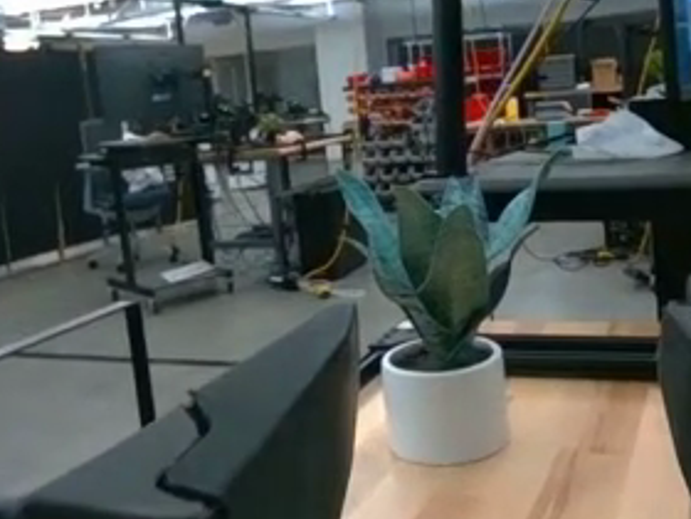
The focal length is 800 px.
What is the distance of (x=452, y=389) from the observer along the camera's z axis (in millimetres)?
656

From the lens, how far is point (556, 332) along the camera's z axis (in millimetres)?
905

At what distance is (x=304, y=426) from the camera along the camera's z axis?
3.13 inches

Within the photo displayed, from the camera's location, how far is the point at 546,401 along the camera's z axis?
0.77 m

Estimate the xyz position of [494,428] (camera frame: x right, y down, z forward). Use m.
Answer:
(0.128, 0.142, 0.679)

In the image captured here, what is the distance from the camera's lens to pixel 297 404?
78 mm

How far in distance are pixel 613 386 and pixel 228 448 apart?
76.0 cm

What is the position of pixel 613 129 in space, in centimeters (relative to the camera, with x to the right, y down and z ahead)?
(46.7, -22.5, 133.9)

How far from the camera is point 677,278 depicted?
104.4 centimetres

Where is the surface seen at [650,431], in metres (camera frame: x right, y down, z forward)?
(0.261, 0.147, 0.670)

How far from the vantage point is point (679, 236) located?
1.03 meters

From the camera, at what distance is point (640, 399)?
0.73m

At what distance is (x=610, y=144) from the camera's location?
1.34 meters

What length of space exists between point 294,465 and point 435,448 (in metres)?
0.62
